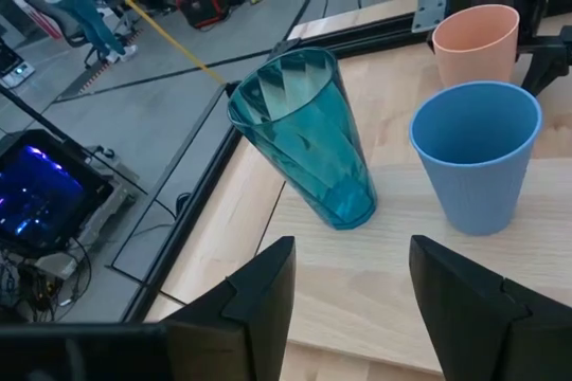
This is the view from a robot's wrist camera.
Laterally, the orange cup at pixel (x=476, y=33) lies away from the gripper tips by 6.1 inches to the right.
Along where the gripper points, the separation between its tips and the teal tumbler at pixel (x=331, y=175) is 6.7 inches.
In the gripper's camera frame, the direction toward the orange cup at pixel (x=476, y=33) is up.
Looking down the gripper's axis, the fingertips are behind the orange cup at pixel (x=476, y=33) by 12.3 inches.
